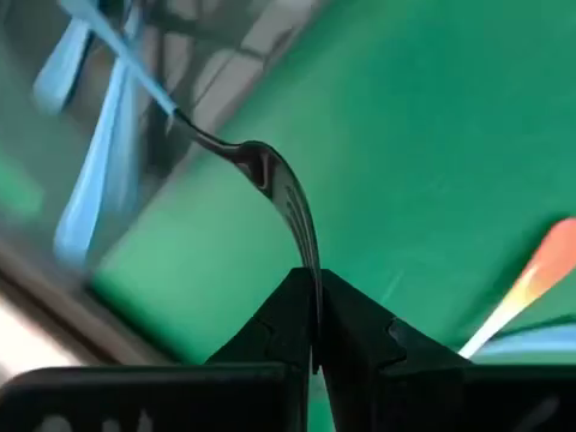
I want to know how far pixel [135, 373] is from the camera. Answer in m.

~0.035 m

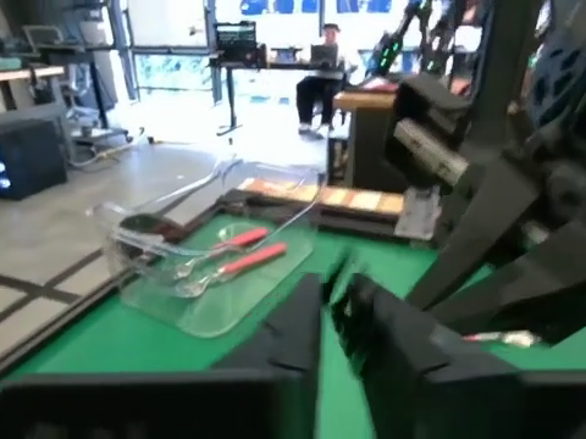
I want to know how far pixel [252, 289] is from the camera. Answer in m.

~0.455 m

